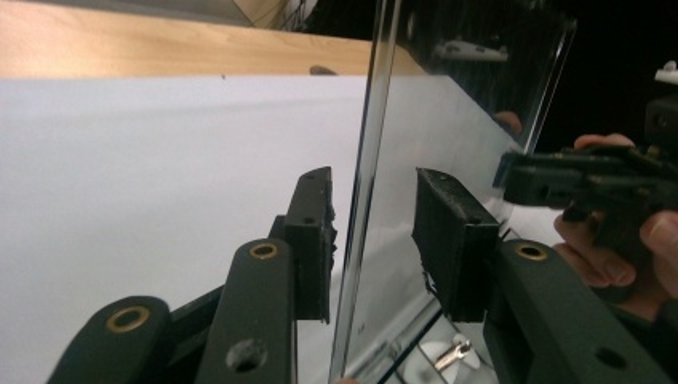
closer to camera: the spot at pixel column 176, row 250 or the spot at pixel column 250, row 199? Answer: spot at pixel column 176, row 250
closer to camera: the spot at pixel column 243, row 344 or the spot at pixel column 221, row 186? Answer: spot at pixel column 243, row 344
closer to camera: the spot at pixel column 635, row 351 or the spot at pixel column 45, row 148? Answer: spot at pixel column 635, row 351
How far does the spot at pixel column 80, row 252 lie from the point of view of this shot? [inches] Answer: 5.5
